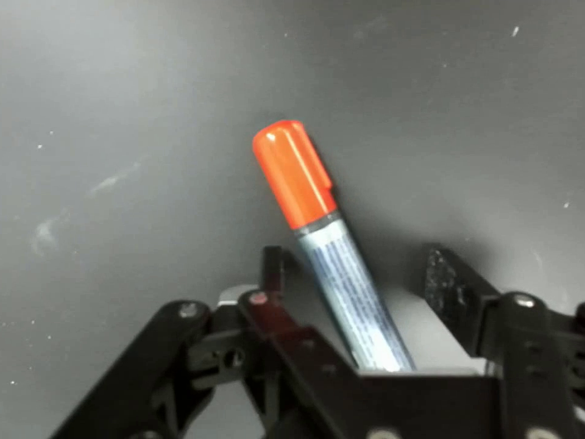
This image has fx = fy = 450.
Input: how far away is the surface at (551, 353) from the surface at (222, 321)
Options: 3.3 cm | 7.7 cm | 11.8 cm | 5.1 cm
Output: 7.7 cm
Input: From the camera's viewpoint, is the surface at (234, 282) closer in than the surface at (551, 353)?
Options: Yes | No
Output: No
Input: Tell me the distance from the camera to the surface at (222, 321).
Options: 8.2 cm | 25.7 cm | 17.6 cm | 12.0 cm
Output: 12.0 cm
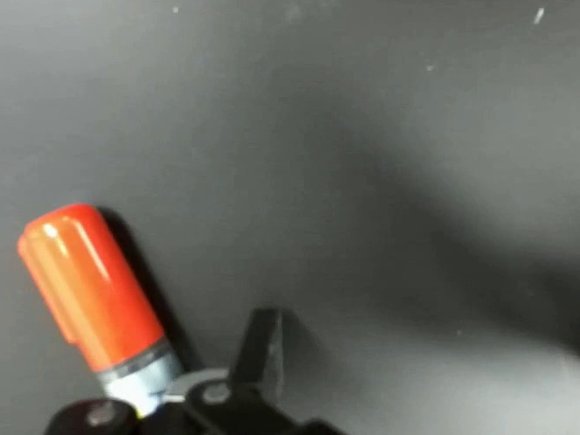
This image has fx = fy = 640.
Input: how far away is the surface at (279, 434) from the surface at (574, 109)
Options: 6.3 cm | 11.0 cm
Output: 11.0 cm
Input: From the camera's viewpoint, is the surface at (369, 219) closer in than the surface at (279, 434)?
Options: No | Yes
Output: No
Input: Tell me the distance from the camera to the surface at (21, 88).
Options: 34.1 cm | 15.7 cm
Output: 15.7 cm
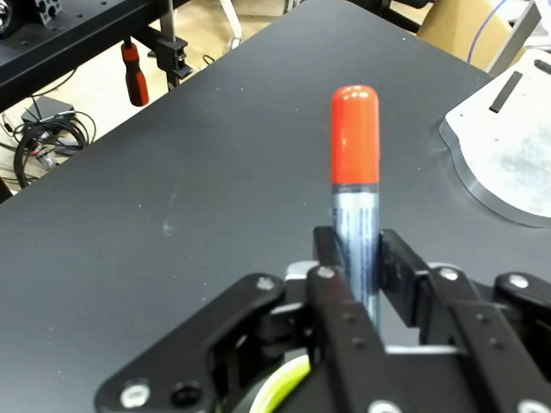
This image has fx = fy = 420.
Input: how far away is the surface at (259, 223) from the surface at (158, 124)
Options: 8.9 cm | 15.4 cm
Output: 15.4 cm
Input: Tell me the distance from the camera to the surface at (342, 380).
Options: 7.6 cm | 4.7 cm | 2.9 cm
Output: 7.6 cm
